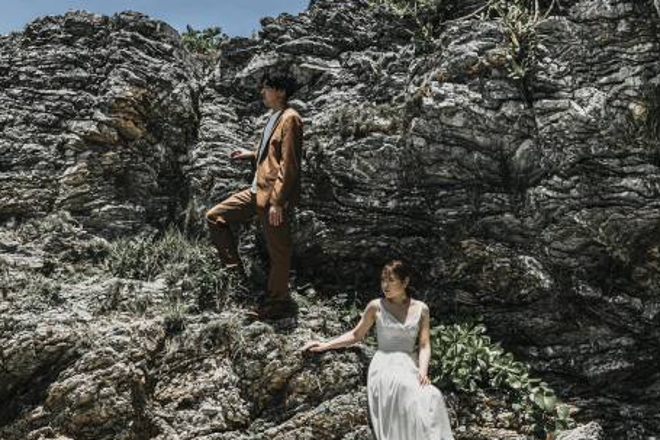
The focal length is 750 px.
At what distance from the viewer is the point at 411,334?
25.8 feet

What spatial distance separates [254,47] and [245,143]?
1523 mm

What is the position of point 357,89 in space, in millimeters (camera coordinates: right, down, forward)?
(363, -1706, 9784)

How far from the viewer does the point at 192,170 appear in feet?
34.3

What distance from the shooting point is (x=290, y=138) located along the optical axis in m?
8.54

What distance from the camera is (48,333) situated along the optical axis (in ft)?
26.5

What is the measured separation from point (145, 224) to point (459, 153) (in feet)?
14.6

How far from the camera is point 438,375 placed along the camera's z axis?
27.8 ft

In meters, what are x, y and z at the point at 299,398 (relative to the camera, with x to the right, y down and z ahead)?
(-0.33, 1.94, 8.08)

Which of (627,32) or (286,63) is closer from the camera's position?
(627,32)

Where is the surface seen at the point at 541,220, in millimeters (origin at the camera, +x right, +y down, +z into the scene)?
(2476, 0, 8668)

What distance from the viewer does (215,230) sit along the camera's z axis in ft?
29.3

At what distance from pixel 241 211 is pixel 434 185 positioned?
2382 millimetres

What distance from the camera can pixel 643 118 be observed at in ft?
26.6

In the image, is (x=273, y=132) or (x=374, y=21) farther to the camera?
(x=374, y=21)

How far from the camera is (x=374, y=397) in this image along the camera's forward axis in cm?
764

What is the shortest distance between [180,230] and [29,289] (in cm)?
233

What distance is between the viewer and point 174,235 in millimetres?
10015

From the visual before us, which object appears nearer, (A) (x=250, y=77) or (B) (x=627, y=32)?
(B) (x=627, y=32)

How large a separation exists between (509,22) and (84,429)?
6615mm

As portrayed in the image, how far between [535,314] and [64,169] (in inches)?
260
